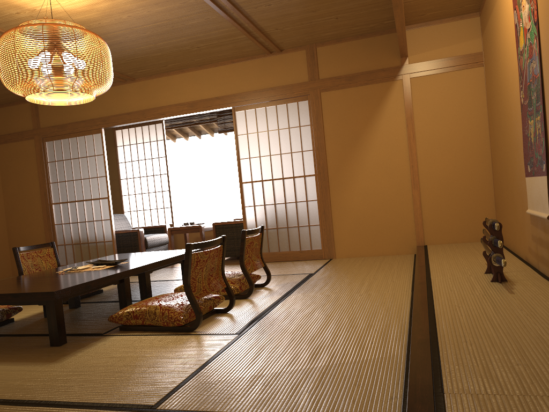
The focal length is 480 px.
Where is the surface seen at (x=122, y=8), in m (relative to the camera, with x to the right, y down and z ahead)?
(-1.30, -1.76, 4.05)

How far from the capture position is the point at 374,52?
5.30 m

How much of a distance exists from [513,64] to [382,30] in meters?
2.02

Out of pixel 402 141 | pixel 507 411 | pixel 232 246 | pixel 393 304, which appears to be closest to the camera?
pixel 507 411

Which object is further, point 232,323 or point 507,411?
point 232,323

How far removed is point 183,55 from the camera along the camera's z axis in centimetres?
545

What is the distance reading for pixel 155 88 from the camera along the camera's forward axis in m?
6.13

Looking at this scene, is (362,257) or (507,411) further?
(362,257)

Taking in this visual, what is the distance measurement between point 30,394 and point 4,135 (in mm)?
5848

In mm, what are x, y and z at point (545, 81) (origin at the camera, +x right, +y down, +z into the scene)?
(1570, -774, 2753)

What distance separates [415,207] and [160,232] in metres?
4.03

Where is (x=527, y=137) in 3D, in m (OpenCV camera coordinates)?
(1.74, -0.54, 3.27)

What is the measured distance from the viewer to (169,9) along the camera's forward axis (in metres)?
4.16

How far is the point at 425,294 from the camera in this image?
2.90m

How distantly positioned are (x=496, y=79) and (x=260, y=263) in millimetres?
2709

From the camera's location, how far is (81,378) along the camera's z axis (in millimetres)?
2274

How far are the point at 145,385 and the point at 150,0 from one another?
317 cm

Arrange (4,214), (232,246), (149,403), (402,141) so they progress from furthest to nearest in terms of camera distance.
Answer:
(4,214) → (232,246) → (402,141) → (149,403)

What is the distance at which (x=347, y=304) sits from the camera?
3.23 metres

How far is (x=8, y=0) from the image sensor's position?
3707mm

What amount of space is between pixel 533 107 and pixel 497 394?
7.25 feet

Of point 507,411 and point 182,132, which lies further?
point 182,132

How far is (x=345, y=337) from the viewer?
2505 millimetres
